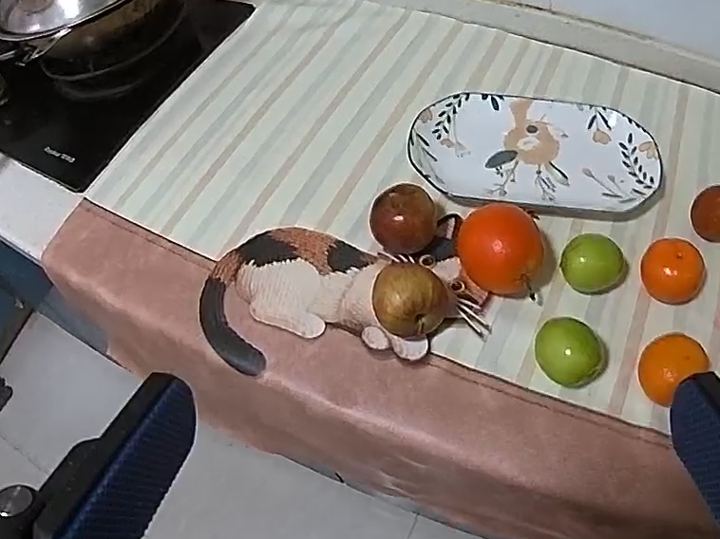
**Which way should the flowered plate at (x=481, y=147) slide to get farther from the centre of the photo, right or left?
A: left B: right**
B

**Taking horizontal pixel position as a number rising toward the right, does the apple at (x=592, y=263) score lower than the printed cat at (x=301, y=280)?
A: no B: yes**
A

